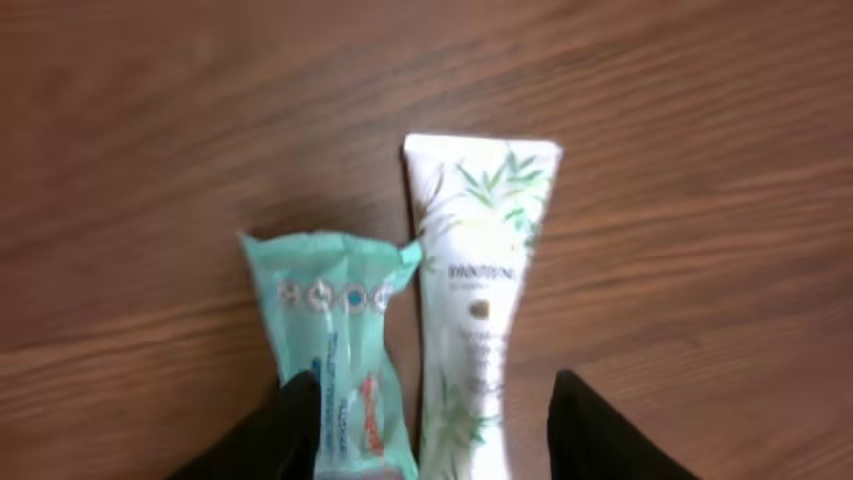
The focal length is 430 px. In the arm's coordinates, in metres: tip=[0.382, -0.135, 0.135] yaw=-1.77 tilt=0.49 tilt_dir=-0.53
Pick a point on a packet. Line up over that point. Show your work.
Packet: pixel (329, 275)
Spot straight below the gripper: (387, 316)
Error right in the image ≈ -0.025 m
Error up in the image ≈ 0.018 m
Image right, in the arm's axes = (cos(yaw), sin(yaw)) = (cos(-1.77), sin(-1.77)) = (-0.198, -0.980)
Image up, in the arm's axes = (-sin(yaw), cos(yaw)) = (0.980, -0.198)
Move = error right × image right + error up × image up = -0.025 × (-0.198, -0.980) + 0.018 × (0.980, -0.198) = (0.023, 0.021) m
Target = tip + move = (0.382, -0.135) + (0.023, 0.021) = (0.405, -0.114) m
Distance to move = √(0.023² + 0.021²) = 0.031 m
Lined up before moving (within 0.02 m)? 0.031 ≥ 0.02, so no
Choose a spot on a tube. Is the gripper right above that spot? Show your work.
Tube: pixel (481, 179)
Spot straight below the gripper: (387, 316)
Error right in the image ≈ 0.046 m
Error up in the image ≈ 0.064 m
Image right, in the arm's axes = (cos(yaw), sin(yaw)) = (cos(-1.77), sin(-1.77)) = (-0.198, -0.980)
Image up, in the arm's axes = (-sin(yaw), cos(yaw)) = (0.980, -0.198)
Move = error right × image right + error up × image up = 0.046 × (-0.198, -0.980) + 0.064 × (0.980, -0.198) = (0.054, -0.058) m
Target = tip + move = (0.382, -0.135) + (0.054, -0.058) = (0.436, -0.193) m
Distance to move = √(0.054² + (-0.058)²) = 0.079 m
Lined up (within 0.02 m)? 0.079 ≥ 0.02, so no
